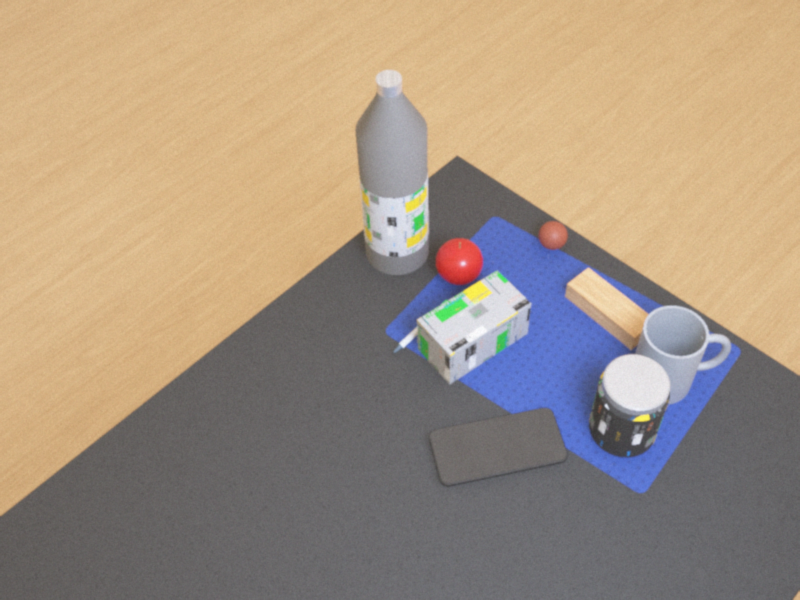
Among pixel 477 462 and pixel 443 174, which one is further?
pixel 443 174

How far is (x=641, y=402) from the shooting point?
1.09 metres

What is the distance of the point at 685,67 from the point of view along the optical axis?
2.82 m

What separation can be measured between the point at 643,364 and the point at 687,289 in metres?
1.30

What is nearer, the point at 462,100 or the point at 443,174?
the point at 443,174

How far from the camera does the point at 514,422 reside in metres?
1.20

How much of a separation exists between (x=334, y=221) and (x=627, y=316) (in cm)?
134.7

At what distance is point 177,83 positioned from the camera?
112.12 inches

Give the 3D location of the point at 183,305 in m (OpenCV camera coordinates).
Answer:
(-0.522, 0.013, 2.365)

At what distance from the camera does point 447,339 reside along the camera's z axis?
120.5 centimetres

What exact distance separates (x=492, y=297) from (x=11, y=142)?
195.1cm

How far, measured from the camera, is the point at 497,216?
1413mm

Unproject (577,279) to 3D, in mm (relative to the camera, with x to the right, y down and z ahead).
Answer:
(236, -27, 1304)

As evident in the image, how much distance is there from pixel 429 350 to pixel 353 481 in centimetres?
19.3

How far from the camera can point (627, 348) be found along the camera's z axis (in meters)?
1.27

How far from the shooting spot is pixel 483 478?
116.1 centimetres

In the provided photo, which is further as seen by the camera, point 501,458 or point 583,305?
point 583,305
